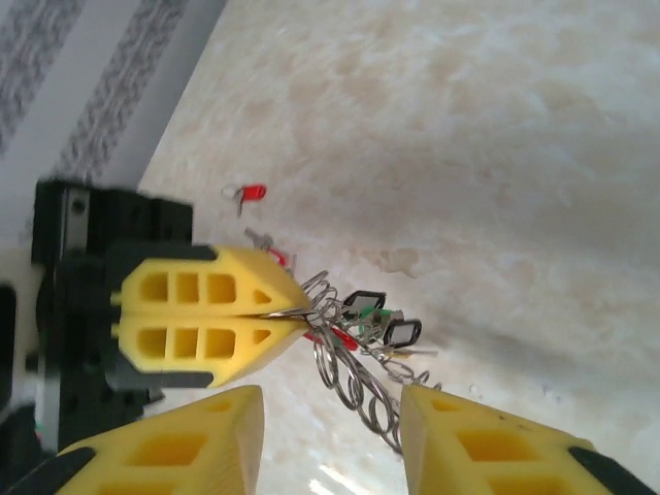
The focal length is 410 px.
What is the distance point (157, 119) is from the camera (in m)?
0.75

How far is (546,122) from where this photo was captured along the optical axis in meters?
0.35

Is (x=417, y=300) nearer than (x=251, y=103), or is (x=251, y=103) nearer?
(x=417, y=300)

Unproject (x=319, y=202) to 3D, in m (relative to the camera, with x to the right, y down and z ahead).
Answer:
(-0.012, -0.055, 0.456)

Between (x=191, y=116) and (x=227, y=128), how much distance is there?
11.4 centimetres

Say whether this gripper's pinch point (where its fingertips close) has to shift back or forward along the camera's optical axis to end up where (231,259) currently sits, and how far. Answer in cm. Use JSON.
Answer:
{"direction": "forward", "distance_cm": 5.0}

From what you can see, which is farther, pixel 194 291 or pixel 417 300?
pixel 417 300

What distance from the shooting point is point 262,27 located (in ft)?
2.11

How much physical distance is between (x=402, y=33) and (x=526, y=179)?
249 millimetres

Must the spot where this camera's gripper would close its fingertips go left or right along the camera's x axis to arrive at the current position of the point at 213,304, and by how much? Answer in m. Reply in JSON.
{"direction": "left", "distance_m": 0.041}

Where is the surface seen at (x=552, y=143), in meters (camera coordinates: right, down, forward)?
(0.187, -0.091, 0.338)

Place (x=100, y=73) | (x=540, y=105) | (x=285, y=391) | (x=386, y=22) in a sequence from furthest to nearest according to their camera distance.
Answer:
1. (x=100, y=73)
2. (x=386, y=22)
3. (x=285, y=391)
4. (x=540, y=105)

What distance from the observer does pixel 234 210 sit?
53.0cm

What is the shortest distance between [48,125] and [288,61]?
38.9 cm

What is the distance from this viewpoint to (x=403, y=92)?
44.3 centimetres

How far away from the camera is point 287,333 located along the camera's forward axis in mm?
143

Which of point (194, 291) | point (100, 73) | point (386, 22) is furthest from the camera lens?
point (100, 73)

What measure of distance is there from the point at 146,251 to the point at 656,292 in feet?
1.02

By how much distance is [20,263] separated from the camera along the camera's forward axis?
0.15 metres

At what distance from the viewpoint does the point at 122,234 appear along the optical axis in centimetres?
17.1

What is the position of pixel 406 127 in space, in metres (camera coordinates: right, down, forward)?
(0.080, -0.130, 0.425)

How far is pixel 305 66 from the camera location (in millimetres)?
550

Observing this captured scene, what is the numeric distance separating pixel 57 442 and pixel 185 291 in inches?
2.78

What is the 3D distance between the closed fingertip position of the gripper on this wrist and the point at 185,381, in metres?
0.07

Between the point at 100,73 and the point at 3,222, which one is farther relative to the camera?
the point at 100,73

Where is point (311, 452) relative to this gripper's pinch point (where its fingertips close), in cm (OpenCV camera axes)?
(-1.7, 14.4, 26.9)

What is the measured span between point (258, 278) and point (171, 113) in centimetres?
74.0
